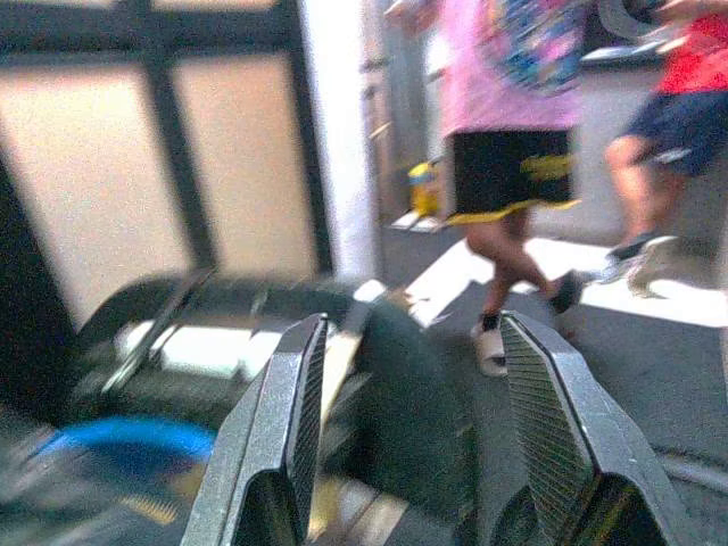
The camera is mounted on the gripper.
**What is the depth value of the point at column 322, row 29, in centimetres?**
101.1 cm

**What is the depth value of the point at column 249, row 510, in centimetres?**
6.5 cm

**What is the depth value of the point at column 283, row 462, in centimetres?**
6.8 cm

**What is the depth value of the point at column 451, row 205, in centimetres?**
115.6 cm

